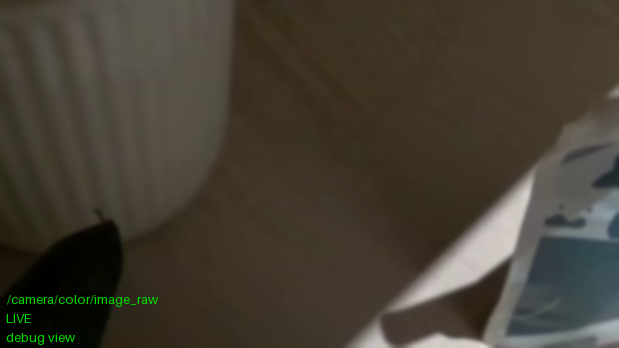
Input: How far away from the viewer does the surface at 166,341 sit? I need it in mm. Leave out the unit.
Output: 190
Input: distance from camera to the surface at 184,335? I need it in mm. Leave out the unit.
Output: 192
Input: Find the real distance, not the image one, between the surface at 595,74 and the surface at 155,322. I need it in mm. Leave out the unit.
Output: 172
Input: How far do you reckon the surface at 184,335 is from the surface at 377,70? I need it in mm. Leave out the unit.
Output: 110
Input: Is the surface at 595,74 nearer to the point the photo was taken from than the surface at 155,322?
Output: no
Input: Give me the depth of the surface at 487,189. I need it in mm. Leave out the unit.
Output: 225
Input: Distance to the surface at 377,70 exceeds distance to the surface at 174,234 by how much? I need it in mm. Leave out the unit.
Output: 41
